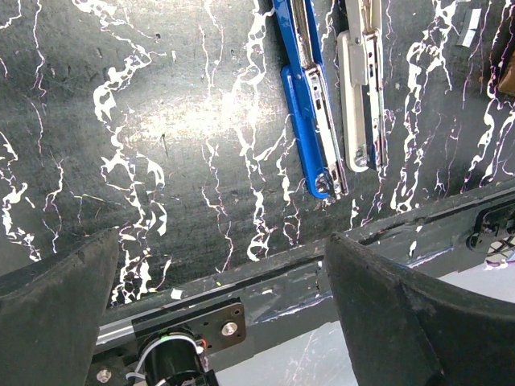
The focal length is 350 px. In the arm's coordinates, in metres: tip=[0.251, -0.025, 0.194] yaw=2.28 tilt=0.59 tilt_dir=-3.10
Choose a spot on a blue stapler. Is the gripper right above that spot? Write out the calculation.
Blue stapler: at (306, 90)
Where the gripper would land: (143, 138)
Error right in the picture ≈ 0.141 m
Error up in the picture ≈ 0.036 m
Picture right, in the arm's axes = (cos(yaw), sin(yaw)) = (cos(2.28), sin(2.28)) = (-0.651, 0.759)
Picture up, in the arm's axes = (-sin(yaw), cos(yaw)) = (-0.759, -0.651)
Move = error right × picture right + error up × picture up = 0.141 × (-0.651, 0.759) + 0.036 × (-0.759, -0.651) = (-0.119, 0.084) m
Goal = tip + move = (0.251, -0.025) + (-0.119, 0.084) = (0.132, 0.059) m
Distance to move = √((-0.119)² + 0.084²) = 0.146 m
Lined up (within 0.02 m)? 0.146 ≥ 0.02, so no
